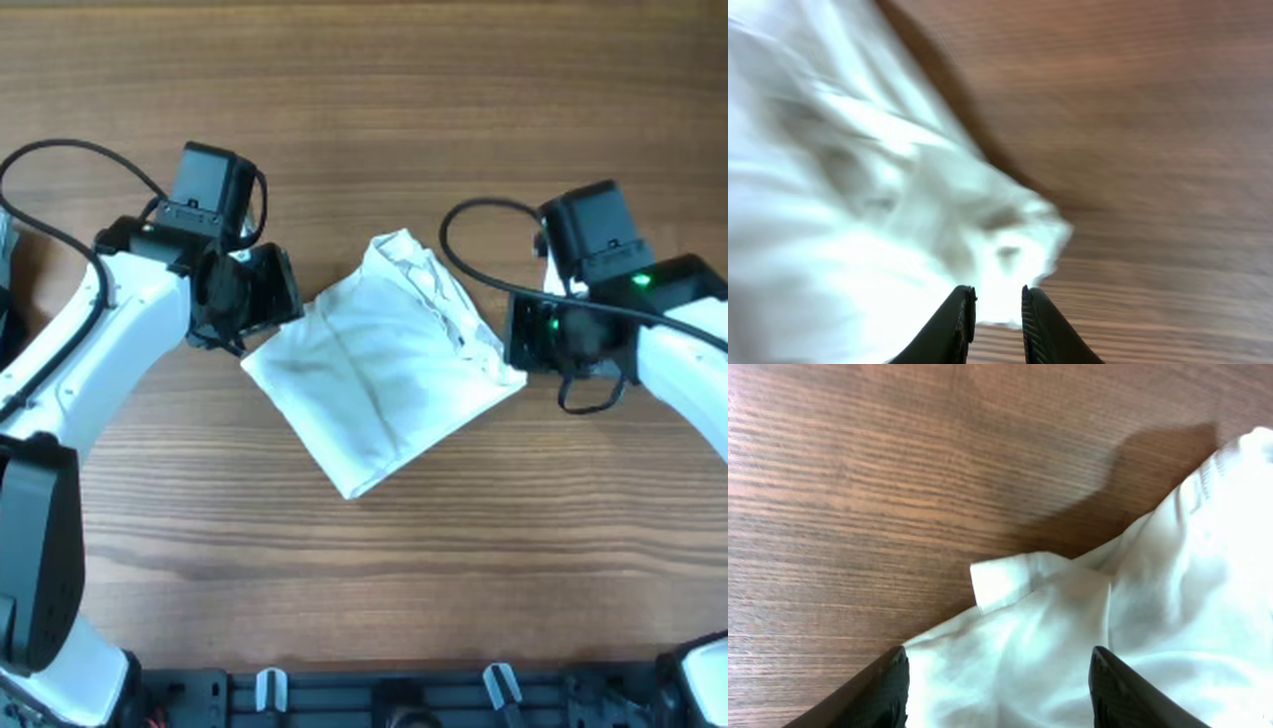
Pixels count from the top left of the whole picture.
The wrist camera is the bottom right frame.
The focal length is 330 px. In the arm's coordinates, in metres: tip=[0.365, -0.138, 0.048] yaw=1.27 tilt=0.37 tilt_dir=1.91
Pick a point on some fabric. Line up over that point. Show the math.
Fabric: at (1011, 637)
Spot straight below the gripper: (960, 589)
Error right in the image ≈ 0.021 m
Error up in the image ≈ -0.022 m
Image right, in the arm's axes = (cos(yaw), sin(yaw)) = (cos(1.27), sin(1.27)) = (0.296, 0.955)
Image up, in the arm's axes = (-sin(yaw), cos(yaw)) = (-0.955, 0.296)
Move = error right × image right + error up × image up = 0.021 × (0.296, 0.955) + (-0.022) × (-0.955, 0.296) = (0.027, 0.014) m
Goal = tip + move = (0.365, -0.138) + (0.027, 0.014) = (0.392, -0.124) m
Distance to move = √(0.027² + 0.014²) = 0.030 m
Already lined up (within 0.02 m)? 0.030 ≥ 0.02, so no
